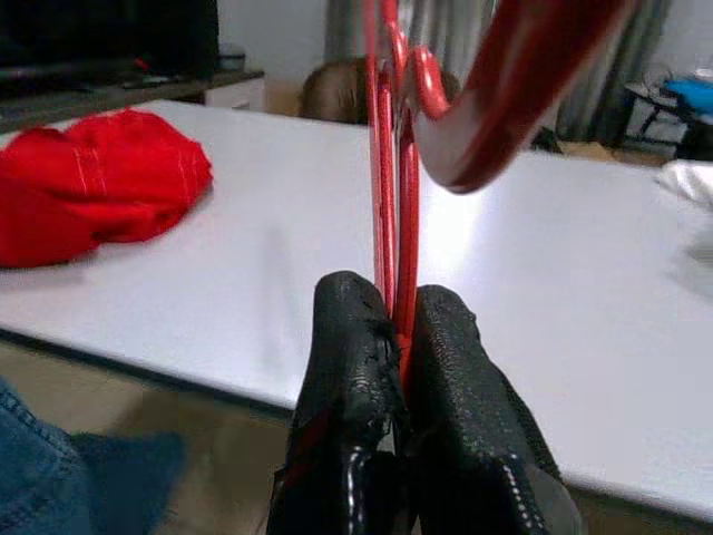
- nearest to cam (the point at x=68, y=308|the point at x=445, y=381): point at x=445, y=381
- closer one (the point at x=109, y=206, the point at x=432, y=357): point at x=432, y=357
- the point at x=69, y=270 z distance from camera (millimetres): 334
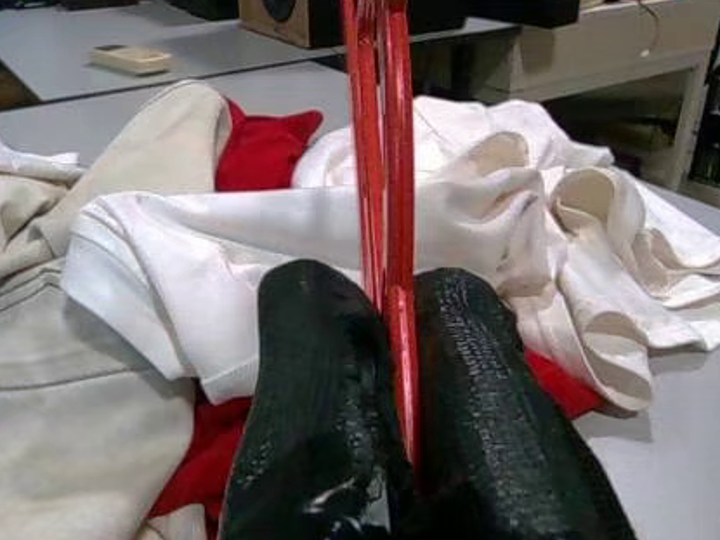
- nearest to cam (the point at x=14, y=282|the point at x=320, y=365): point at x=320, y=365
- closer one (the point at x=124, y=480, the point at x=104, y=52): point at x=124, y=480
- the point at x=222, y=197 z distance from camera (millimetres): 254
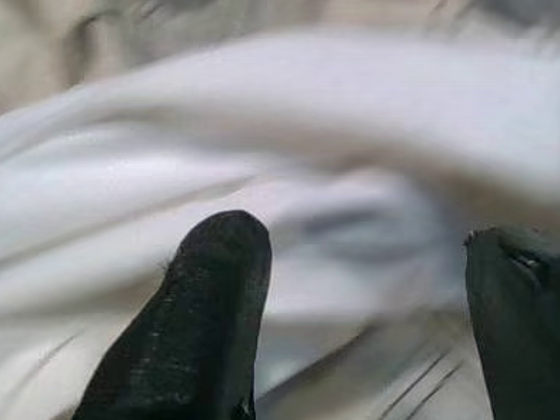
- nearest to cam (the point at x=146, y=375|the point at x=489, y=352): point at x=146, y=375
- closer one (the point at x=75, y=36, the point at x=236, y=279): point at x=236, y=279
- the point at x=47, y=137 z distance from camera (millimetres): 160
